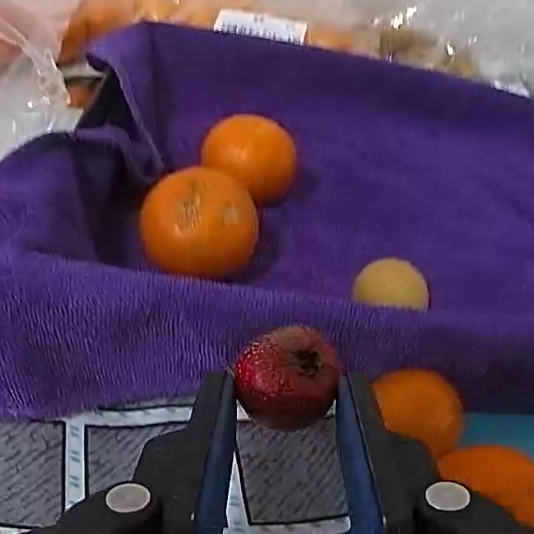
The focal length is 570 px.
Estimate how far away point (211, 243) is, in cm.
18.2
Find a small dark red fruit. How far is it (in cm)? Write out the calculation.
Position in the image: (286, 376)
Edge pixels: (266, 334), (311, 424)
Size in the image = sqrt((311 - 266)**2 + (424 - 334)**2) = 101 px
True size ~ 2.1 cm
Depth = focal length * true size / size in the image = 570 * 2.1 / 101 = 11.9 cm
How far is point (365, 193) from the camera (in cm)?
26.3
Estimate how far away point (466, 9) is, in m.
0.382
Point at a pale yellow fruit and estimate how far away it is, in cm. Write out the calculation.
Position in the image: (388, 286)
Edge pixels: (355, 279), (427, 286)
Size in the image = sqrt((427 - 355)**2 + (286 - 279)**2) = 72 px
True size ~ 2.4 cm
Depth = focal length * true size / size in the image = 570 * 2.4 / 72 = 19.0 cm
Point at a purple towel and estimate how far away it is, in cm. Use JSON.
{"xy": [106, 342], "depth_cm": 14.6}
